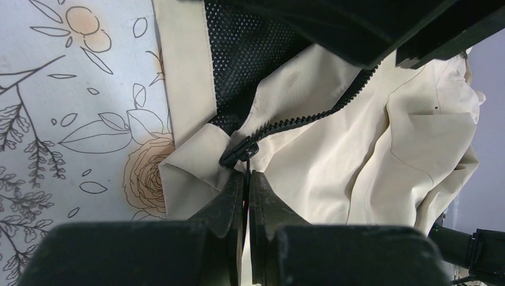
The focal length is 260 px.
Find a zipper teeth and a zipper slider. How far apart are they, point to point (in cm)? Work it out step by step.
Zipper teeth: pixel (288, 124), depth ≈ 15.9 cm
Zipper slider: pixel (246, 149), depth ≈ 13.7 cm
Offset in the image plane ≈ 3.0 cm
Depth offset = 15.9 - 13.7 = 2.2 cm
Total distance = √(offset in the image plane² + depth offset²) = √(3.0² + 2.2²) = 3.7 cm
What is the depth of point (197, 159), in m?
0.127
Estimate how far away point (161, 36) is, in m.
0.115
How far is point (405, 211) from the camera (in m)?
0.262
